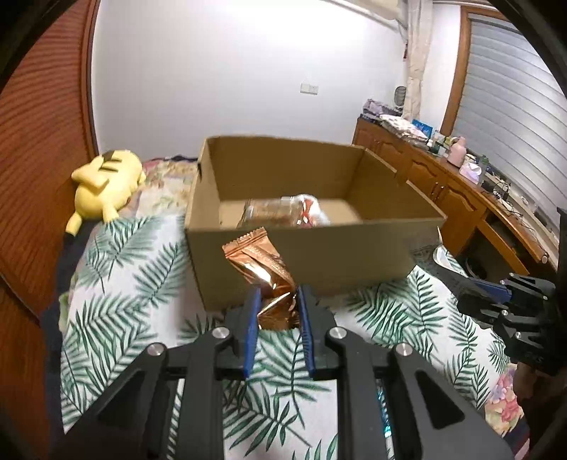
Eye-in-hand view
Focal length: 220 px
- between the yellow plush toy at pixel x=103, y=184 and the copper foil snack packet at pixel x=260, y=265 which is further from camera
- I'd go with the yellow plush toy.
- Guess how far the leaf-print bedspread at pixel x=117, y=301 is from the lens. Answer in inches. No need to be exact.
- Close to 8 in.
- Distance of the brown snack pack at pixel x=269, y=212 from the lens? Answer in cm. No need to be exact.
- Somewhere near 36 cm.
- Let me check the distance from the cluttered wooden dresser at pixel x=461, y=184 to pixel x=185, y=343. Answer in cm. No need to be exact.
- I get 157 cm.
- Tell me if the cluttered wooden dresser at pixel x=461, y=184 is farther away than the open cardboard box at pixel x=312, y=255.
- Yes.
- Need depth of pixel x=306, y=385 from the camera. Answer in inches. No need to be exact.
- I'd estimate 7 in.
